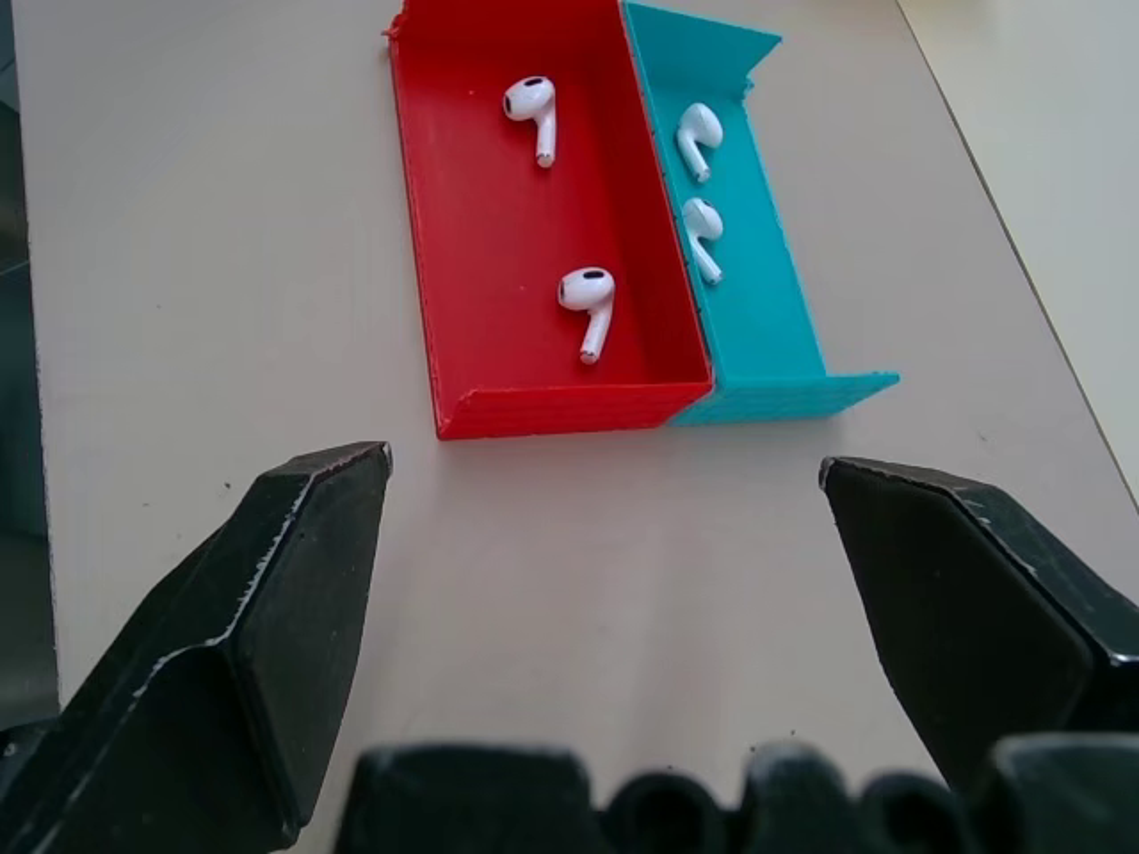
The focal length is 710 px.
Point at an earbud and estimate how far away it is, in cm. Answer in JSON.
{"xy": [527, 98], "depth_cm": 23.4}
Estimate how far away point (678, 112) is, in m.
0.275
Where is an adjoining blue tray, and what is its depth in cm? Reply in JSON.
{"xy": [760, 342], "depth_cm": 24.9}
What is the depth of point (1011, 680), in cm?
6.7
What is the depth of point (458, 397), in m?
0.198
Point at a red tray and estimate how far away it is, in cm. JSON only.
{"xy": [500, 223], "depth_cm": 22.6}
